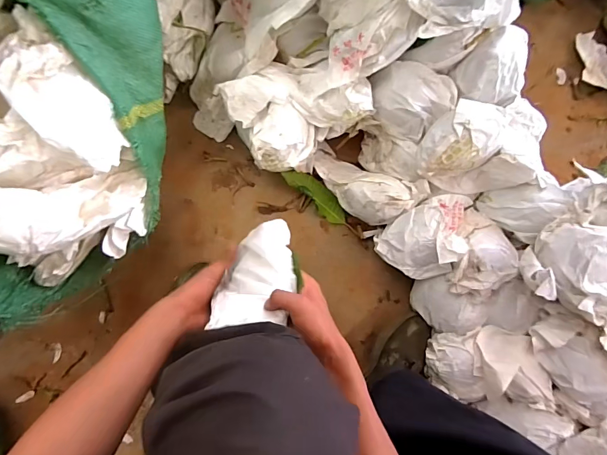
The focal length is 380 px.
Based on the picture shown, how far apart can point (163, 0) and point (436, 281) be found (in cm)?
65.7

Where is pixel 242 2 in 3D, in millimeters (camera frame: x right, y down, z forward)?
(-100, -363, 616)

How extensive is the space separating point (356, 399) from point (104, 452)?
26.2 cm

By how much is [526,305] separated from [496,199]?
195mm

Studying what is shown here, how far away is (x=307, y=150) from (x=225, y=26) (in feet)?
0.840

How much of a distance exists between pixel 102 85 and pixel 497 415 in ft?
2.646

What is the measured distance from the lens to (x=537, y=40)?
83.6cm

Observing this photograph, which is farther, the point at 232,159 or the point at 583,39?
the point at 583,39

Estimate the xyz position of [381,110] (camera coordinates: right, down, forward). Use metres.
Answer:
(0.135, -0.203, 0.664)

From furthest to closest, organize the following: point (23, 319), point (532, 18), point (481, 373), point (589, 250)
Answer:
point (532, 18) > point (481, 373) > point (589, 250) > point (23, 319)

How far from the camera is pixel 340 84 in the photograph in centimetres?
63.0

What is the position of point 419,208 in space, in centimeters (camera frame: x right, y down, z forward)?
(20.7, -3.3, 67.8)

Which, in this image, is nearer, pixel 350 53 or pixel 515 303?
pixel 350 53

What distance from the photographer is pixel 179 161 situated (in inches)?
27.08

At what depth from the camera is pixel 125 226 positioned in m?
0.548

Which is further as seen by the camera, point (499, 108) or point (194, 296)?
point (499, 108)

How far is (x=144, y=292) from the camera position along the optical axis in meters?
0.673

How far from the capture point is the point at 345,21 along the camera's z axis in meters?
0.608

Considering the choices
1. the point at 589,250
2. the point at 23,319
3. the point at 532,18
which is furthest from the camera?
the point at 532,18

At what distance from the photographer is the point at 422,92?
0.641m

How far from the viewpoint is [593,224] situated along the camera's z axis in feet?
2.032

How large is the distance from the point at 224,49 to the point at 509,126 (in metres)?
0.493

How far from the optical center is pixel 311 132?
26.10 inches
